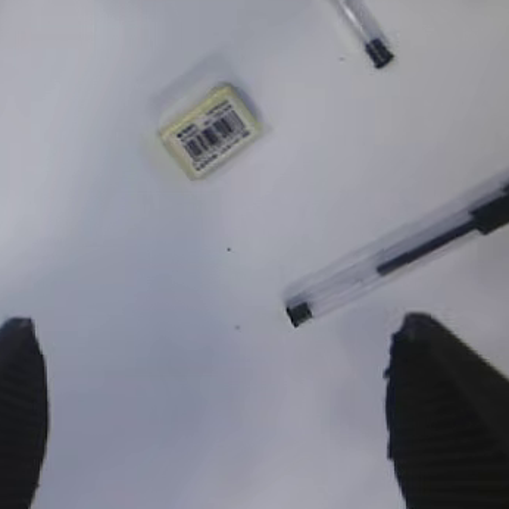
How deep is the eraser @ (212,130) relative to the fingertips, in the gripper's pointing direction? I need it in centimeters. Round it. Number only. 14
